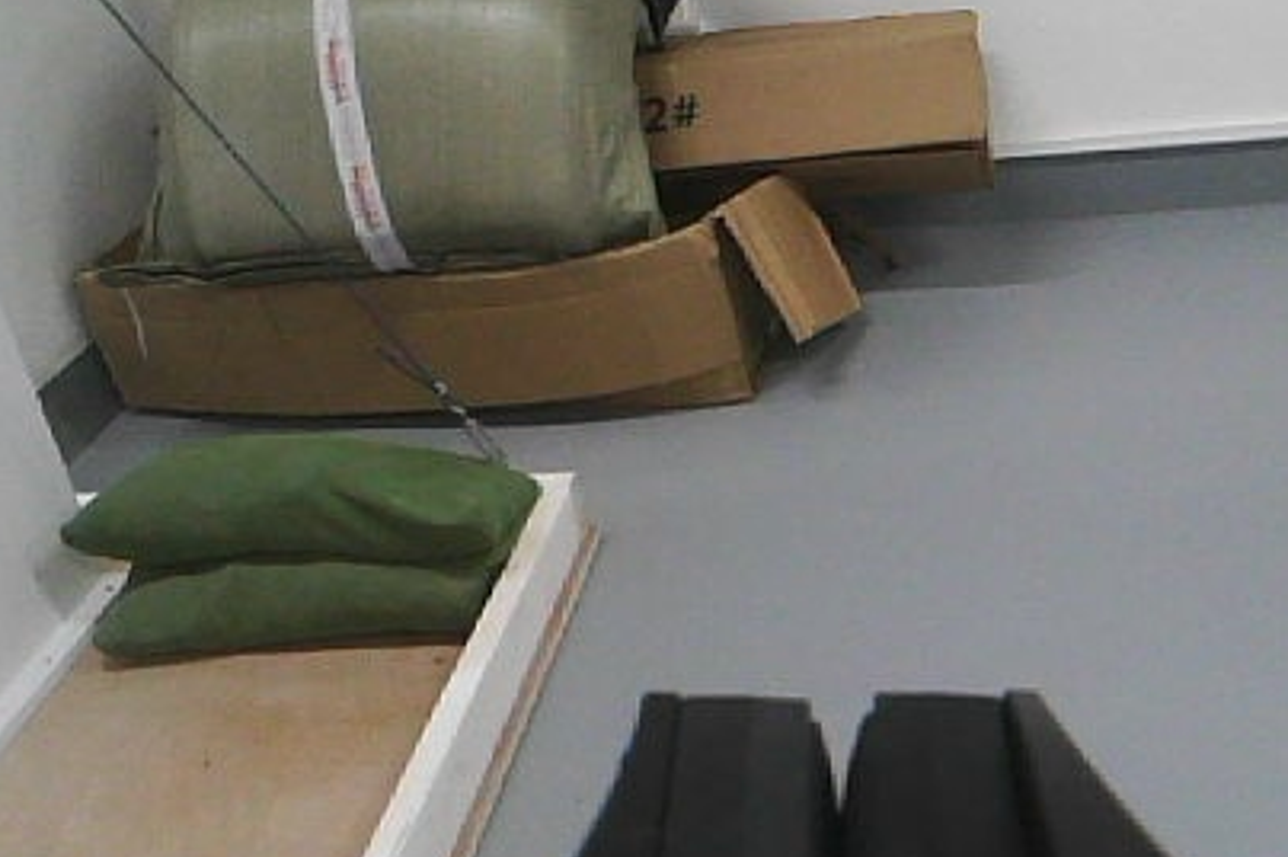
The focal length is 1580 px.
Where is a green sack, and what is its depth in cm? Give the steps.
Location: (241, 497)
Edge pixels: (90, 503), (538, 498)
Size in the image = sqrt((538 - 90)^2 + (503 - 498)^2) = 448 px
Physical size: about 46.1 cm
Distance = focal length * physical size / size in the image = 1580 * 46.1 / 448 = 162.6 cm
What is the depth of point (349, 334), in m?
2.035
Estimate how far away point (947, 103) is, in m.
2.117
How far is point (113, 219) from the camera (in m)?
2.278
